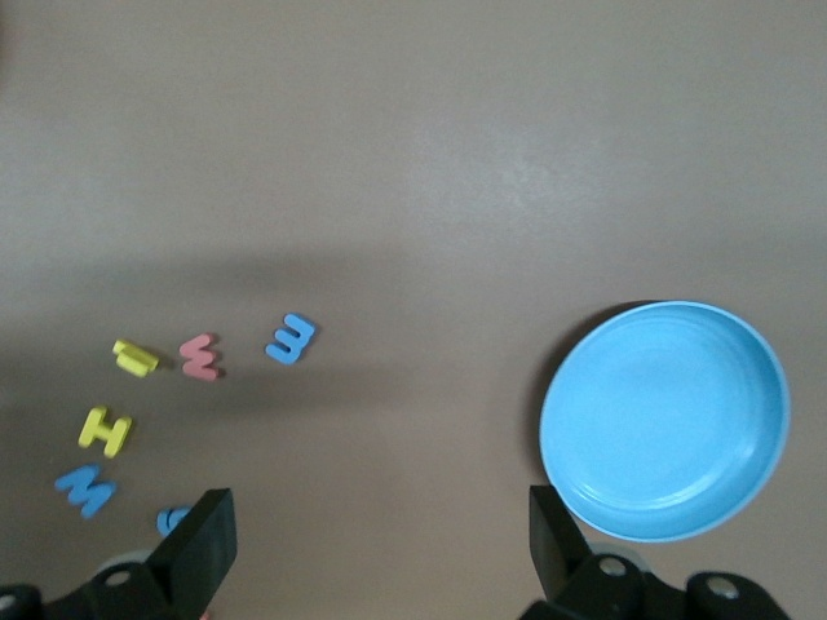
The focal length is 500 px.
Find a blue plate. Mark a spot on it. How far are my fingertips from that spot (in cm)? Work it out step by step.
Where the fingertips would meet: at (383, 494), depth ≈ 16.4 cm
Blue plate: at (664, 420), depth ≈ 41.0 cm
Ahead = object depth - fingertip depth = 41.0 - 16.4 = 24.6 cm
Right of the fingertips ≈ 21.6 cm
Down from the fingertips ≈ 3.0 cm
Distance = √(ahead² + right² + down²) = √(24.6² + 21.6² + 3.0²) = 32.9 cm
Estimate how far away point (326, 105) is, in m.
0.358
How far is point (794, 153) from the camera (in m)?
0.382
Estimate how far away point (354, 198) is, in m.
0.370
